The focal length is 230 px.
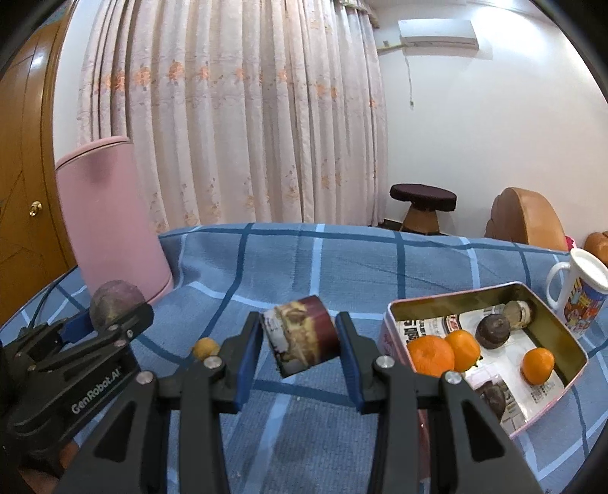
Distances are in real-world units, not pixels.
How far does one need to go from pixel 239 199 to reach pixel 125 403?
47.93 inches

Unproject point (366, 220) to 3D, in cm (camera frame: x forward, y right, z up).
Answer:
(226.5, 70.6, 40.2)

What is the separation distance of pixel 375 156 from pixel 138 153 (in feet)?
6.588

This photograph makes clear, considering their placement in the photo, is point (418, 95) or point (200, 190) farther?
point (418, 95)

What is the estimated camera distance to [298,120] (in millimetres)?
1257

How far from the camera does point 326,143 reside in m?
1.521

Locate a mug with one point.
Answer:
[581,293]

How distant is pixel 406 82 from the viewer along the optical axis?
1.689 m

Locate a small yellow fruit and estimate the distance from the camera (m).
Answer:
[205, 348], 0.191 m

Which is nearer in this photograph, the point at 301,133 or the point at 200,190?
the point at 200,190

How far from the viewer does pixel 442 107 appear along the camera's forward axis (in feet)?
5.229

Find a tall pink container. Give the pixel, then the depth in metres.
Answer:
[110,220], 0.205 metres

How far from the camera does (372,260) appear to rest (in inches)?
10.81

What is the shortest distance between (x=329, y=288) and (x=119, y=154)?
1.007 ft

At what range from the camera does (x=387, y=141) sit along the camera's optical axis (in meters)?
2.112

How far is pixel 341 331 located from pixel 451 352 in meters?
0.114

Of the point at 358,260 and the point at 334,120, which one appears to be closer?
the point at 358,260

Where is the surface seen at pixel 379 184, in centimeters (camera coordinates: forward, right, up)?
(223.8, 86.7, 78.8)

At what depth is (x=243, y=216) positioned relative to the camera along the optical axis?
1228 mm

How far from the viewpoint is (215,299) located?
0.277 m

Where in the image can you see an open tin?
(570, 342)

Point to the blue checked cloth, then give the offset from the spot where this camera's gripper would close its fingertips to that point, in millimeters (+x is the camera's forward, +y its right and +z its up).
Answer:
(289, 266), offset (168, -11, 28)

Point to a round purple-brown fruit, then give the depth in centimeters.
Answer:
(116, 300), 12.7 centimeters
